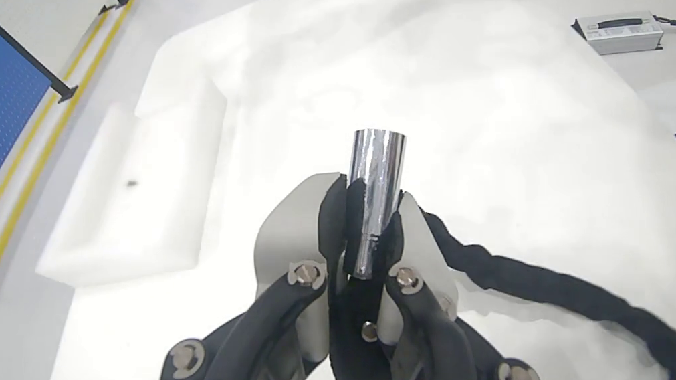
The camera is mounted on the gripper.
How long is the white foam tray @ (127,197) please? Use millimeters.
Approximately 264 mm.
Which of the grey power brick @ (619,35) or the white foam tray @ (127,197) is the shorter distance from the camera?
The white foam tray.
